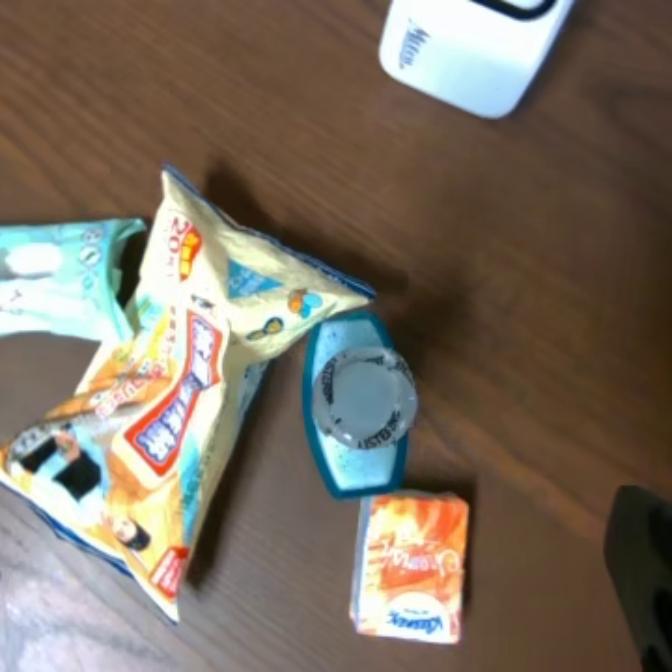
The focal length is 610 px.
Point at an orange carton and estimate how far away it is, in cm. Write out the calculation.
Pixel: (411, 540)
Edges: (356, 563), (462, 570)
Span in the image = sqrt((462 - 356)^2 + (570 - 563)^2) = 106 px
Actual span ≈ 5.4 cm
Depth = focal length * actual span / span in the image = 610 * 5.4 / 106 = 31.1 cm
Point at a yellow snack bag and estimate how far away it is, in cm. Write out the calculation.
Pixel: (116, 463)
Edges: (75, 541), (261, 235)
Span in the image = sqrt((261 - 75)^2 + (541 - 235)^2) = 358 px
Actual span ≈ 18.4 cm
Depth = focal length * actual span / span in the image = 610 * 18.4 / 358 = 31.4 cm
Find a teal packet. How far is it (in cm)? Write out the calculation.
Pixel: (25, 279)
Edges: (30, 226), (35, 331)
Span in the image = sqrt((35 - 30)^2 + (331 - 226)^2) = 105 px
Actual span ≈ 6.1 cm
Depth = focal length * actual span / span in the image = 610 * 6.1 / 105 = 35.4 cm
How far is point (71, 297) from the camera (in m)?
0.331
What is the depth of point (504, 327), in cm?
35.3
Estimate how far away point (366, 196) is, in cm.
36.9
